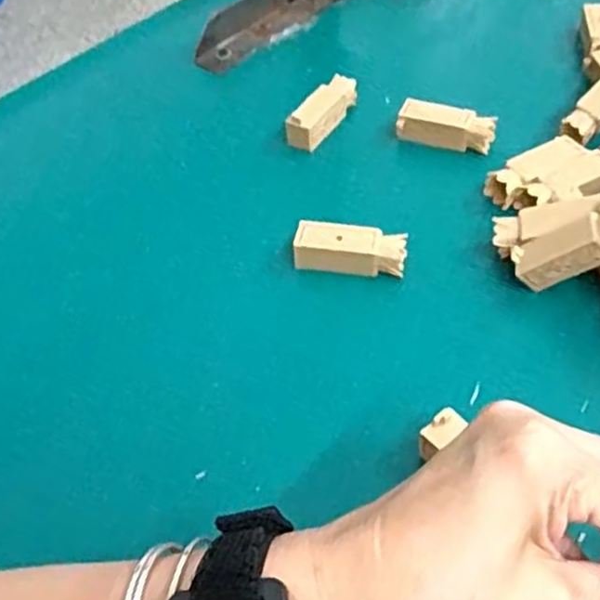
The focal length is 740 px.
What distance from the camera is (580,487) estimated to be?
0.211 m

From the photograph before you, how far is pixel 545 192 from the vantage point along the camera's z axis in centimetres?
41.7

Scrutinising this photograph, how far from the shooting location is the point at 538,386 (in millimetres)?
358

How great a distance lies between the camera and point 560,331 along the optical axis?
37.8 centimetres

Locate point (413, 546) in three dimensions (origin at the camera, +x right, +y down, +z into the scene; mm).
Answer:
(33, 70, 208)

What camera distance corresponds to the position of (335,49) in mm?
587

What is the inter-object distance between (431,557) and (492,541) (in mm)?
18

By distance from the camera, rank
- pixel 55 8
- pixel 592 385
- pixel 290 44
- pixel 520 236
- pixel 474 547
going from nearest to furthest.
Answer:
pixel 474 547, pixel 592 385, pixel 520 236, pixel 290 44, pixel 55 8

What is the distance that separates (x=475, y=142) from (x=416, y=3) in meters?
0.224

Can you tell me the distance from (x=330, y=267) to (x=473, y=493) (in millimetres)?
214

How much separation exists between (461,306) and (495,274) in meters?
0.030

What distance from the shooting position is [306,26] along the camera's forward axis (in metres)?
0.599

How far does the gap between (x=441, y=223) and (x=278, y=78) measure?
0.198 m

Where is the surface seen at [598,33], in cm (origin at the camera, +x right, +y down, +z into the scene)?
(21.0, -18.7, 51.6)

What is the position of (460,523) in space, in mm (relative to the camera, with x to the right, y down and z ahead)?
(46, 64, 207)

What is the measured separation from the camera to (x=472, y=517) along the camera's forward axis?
0.207m

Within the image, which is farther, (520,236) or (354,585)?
(520,236)

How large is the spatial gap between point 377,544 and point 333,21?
49.8 cm

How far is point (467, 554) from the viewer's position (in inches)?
8.02

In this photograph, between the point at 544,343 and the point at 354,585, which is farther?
the point at 544,343

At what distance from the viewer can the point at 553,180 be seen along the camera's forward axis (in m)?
0.422

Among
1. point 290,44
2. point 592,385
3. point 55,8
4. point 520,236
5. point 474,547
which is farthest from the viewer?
point 55,8

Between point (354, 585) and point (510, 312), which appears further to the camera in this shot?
point (510, 312)
